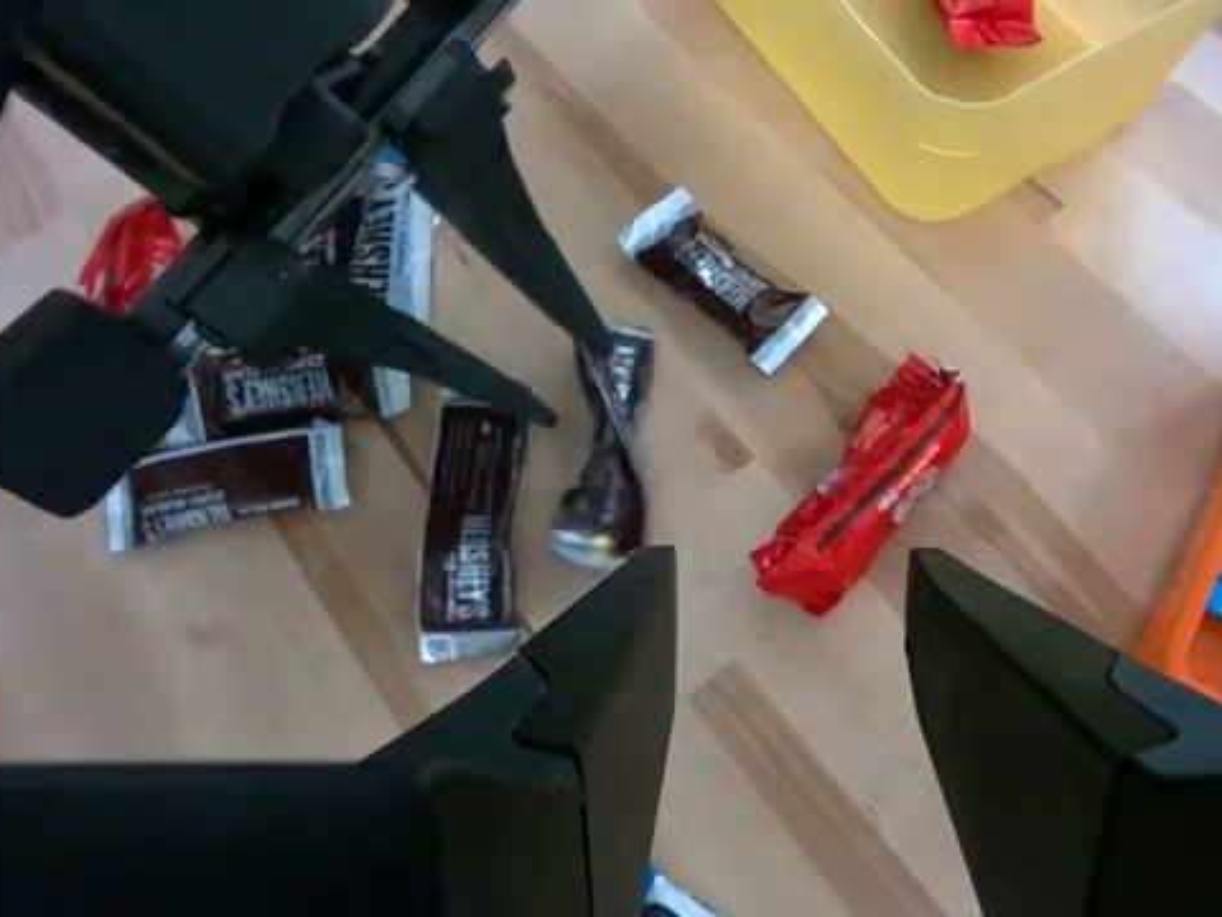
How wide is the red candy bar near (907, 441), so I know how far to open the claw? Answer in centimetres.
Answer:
roughly 2 centimetres
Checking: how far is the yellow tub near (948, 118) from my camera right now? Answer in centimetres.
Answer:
roughly 23 centimetres
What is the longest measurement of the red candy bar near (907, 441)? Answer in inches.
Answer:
roughly 3 inches
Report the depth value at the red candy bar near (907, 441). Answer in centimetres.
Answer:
roughly 23 centimetres
